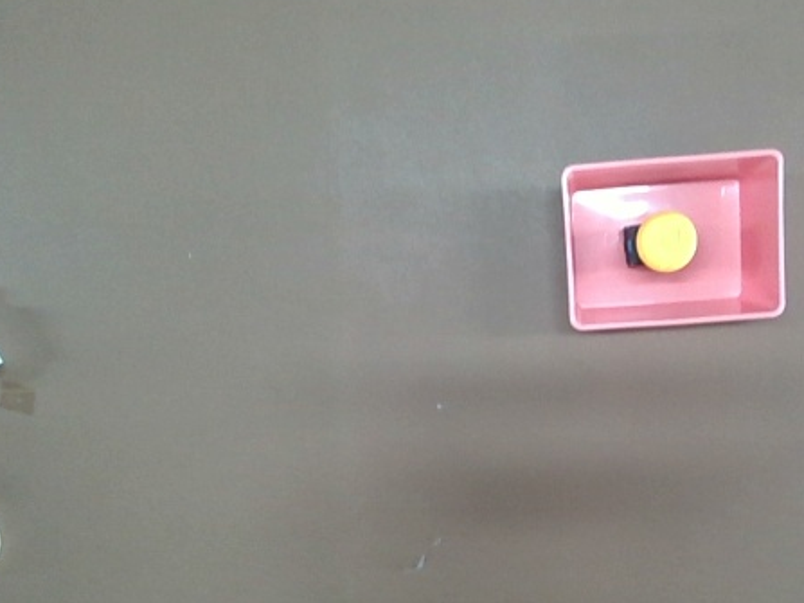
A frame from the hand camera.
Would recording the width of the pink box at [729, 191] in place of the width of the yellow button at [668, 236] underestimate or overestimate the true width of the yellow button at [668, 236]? overestimate
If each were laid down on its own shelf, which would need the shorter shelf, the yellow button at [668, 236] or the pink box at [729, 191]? the yellow button
